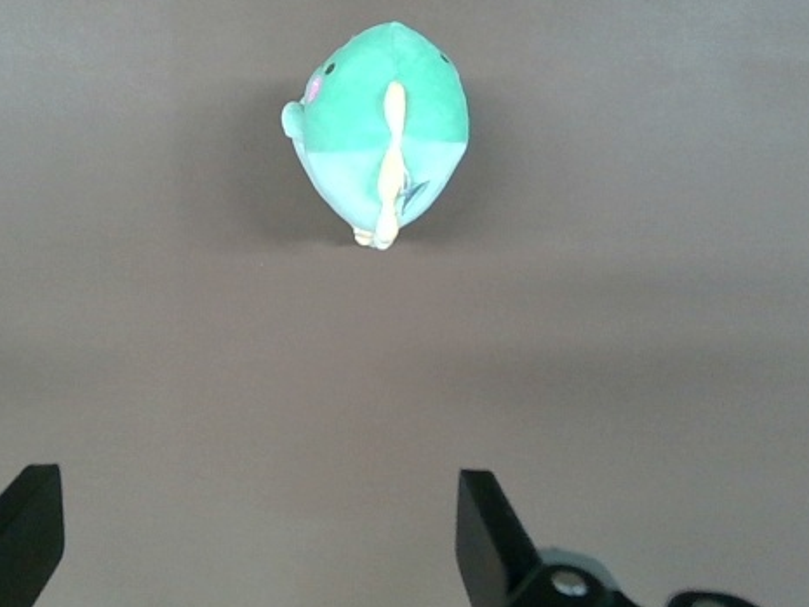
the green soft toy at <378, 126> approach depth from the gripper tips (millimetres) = 233
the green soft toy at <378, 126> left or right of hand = right
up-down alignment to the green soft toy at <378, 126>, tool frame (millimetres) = up: 99
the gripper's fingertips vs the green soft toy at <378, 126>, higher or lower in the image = lower
